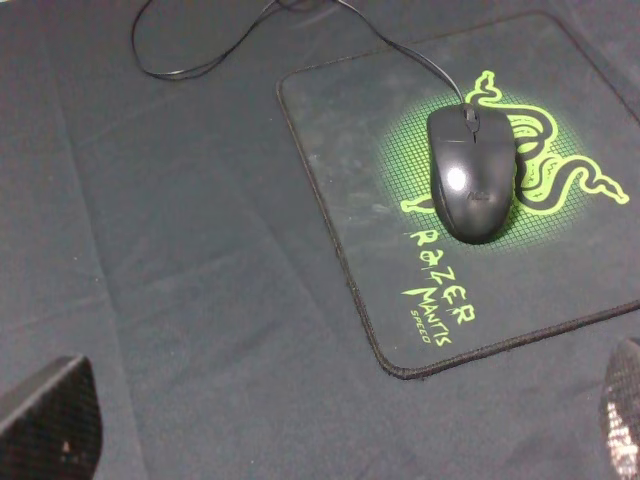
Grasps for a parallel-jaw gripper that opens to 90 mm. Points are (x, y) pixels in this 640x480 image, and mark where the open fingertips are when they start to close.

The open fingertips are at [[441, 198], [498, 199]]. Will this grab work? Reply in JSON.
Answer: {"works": false, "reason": "too_narrow"}

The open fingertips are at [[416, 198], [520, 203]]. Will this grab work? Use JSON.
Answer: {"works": true}

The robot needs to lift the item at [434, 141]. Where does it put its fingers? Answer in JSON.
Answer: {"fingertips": [[411, 178], [524, 175]]}

